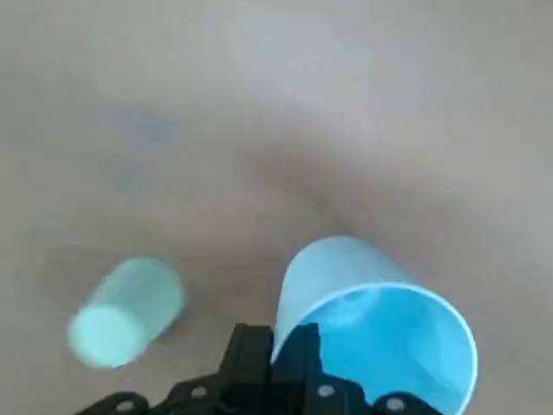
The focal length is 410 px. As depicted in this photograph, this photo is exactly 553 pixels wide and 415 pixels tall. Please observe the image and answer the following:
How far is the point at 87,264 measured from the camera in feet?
1.31

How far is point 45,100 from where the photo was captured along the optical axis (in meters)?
0.37

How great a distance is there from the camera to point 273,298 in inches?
15.49

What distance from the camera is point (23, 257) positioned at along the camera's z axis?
0.40 metres

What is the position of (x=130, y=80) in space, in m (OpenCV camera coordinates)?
(-0.124, -0.108, 0.358)

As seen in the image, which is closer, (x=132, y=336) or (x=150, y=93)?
(x=132, y=336)

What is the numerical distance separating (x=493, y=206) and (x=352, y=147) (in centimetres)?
13.8

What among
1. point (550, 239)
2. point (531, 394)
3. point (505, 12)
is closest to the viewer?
point (505, 12)

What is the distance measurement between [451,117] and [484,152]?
0.04 metres

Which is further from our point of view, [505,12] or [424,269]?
[424,269]

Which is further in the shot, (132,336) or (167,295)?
(167,295)

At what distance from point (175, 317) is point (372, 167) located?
232 mm

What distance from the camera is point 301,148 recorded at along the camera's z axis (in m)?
0.36

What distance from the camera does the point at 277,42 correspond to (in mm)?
341

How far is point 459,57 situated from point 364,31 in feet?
0.27

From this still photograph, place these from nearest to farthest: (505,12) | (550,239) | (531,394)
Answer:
(505,12) → (550,239) → (531,394)

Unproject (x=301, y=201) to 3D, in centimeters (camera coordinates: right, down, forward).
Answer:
(2.3, -0.6, 37.0)

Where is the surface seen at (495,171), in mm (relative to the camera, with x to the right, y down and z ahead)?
(192, -32, 349)

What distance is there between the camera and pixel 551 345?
0.38m

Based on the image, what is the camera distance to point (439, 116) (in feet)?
1.12

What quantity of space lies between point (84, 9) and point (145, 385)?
1.171 ft

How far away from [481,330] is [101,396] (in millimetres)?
394

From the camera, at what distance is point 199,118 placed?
14.20 inches
